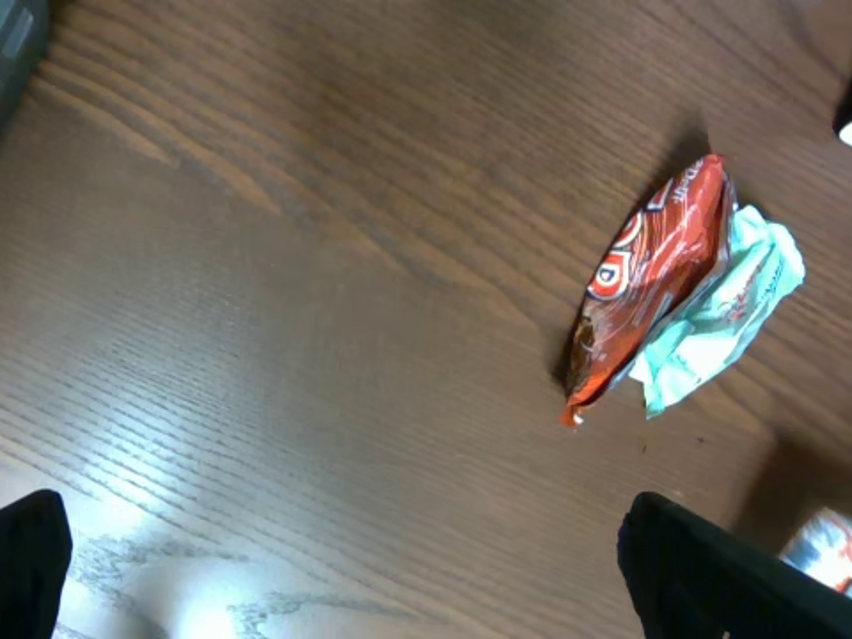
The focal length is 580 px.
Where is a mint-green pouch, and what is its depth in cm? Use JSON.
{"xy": [700, 339], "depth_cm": 30.1}
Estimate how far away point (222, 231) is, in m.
0.31
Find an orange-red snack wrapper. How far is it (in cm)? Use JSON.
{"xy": [668, 254], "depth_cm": 31.0}
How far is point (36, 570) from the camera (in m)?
0.09
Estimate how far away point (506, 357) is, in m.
0.33
